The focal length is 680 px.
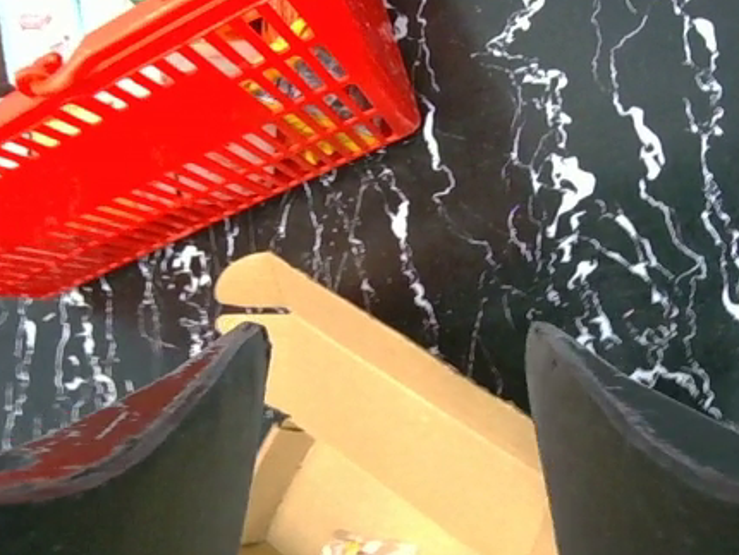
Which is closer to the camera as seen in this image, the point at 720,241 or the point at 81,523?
the point at 81,523

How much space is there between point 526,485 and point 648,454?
0.253m

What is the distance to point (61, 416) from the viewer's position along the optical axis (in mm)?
591

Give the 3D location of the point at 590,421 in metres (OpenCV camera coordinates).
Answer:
(0.034, 0.022, 0.102)

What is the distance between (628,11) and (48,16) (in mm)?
434

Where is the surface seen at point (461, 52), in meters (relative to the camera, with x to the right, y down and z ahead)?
(0.070, -0.170, 0.501)

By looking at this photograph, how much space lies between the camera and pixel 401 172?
1.641 ft

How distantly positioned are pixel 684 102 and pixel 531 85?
104 millimetres

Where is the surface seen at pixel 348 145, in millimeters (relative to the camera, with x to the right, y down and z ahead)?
(-15, -96, 486)

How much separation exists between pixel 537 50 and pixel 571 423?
1.364ft

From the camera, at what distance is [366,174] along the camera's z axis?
513mm

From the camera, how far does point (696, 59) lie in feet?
1.394

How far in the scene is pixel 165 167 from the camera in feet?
1.446

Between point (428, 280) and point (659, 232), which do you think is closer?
point (659, 232)

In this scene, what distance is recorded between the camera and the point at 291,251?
1.729 ft

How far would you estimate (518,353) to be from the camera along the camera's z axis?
1.429 ft

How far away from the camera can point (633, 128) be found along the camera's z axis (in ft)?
1.423

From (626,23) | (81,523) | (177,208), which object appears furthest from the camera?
(177,208)

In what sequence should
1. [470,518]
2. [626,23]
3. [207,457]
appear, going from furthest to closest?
1. [626,23]
2. [470,518]
3. [207,457]

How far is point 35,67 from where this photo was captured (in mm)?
309

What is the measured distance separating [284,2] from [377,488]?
1.012 ft

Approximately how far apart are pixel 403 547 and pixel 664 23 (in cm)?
39.0

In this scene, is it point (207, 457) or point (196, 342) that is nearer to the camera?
point (207, 457)
